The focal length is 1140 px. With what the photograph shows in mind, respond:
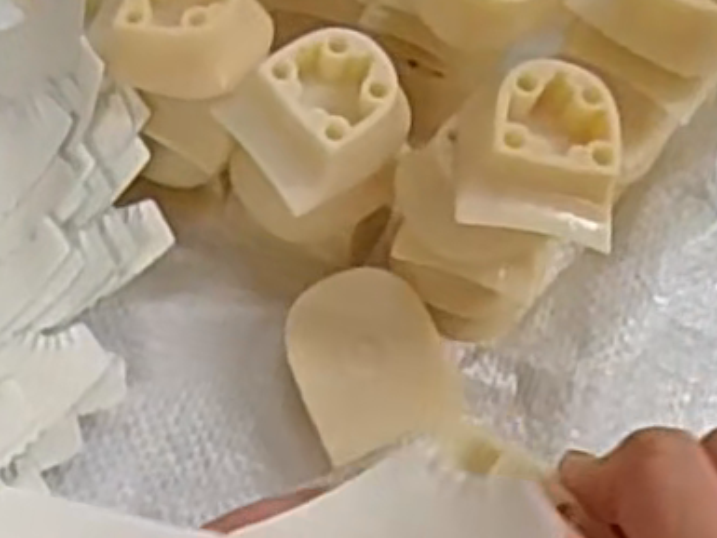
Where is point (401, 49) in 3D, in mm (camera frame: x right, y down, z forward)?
(12, -66, 351)

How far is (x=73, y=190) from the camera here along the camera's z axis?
29.6 cm

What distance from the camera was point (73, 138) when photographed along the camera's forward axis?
29.7cm

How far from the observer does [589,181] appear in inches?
10.78

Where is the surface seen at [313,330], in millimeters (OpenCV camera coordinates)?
(-12, 16, 301)

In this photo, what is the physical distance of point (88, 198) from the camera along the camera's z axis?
297 mm

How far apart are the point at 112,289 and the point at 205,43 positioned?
68 millimetres

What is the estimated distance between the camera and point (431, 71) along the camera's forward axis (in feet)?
1.162

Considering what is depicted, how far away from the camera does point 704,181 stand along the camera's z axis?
1.149ft

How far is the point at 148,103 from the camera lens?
0.307 m

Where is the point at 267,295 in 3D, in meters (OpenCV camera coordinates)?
(-0.026, 0.008, 0.324)

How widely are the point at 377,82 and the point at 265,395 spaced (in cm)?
8.9

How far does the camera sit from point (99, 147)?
301 mm

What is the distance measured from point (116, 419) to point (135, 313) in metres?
0.030

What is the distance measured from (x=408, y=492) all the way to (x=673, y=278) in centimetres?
16.1

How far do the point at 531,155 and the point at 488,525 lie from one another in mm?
101

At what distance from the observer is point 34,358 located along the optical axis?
0.286 metres
